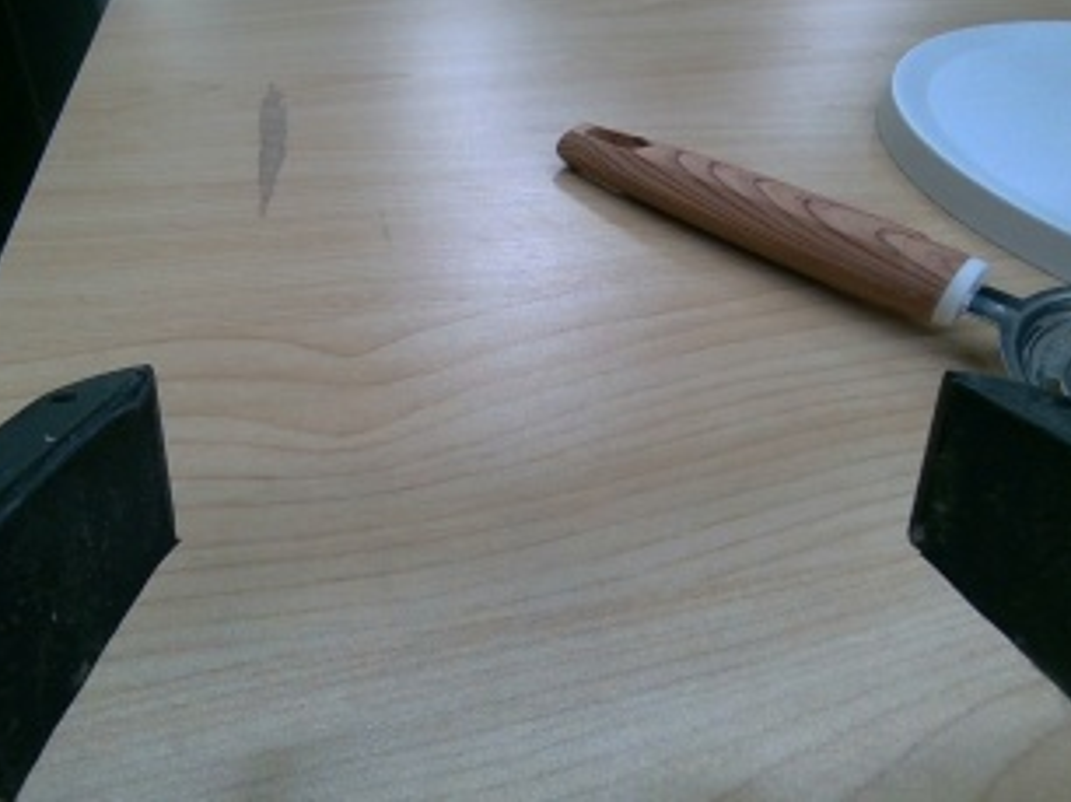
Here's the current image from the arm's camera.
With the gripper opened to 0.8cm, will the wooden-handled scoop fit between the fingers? nope
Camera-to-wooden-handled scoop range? 19.2cm
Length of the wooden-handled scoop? 12.8cm
